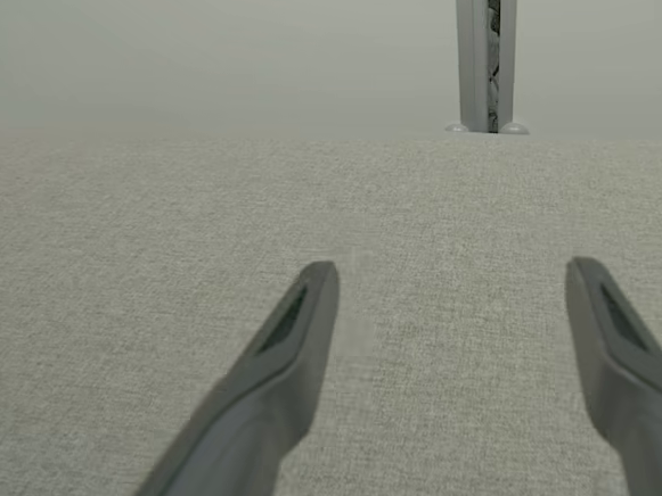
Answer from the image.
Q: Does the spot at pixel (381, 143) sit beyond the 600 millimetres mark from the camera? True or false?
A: false
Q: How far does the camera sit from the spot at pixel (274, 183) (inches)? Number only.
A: 13.7
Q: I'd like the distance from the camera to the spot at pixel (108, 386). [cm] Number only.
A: 23.2
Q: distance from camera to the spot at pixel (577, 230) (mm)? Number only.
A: 269
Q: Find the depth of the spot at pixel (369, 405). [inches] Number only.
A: 8.0
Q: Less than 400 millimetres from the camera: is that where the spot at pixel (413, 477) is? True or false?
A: true
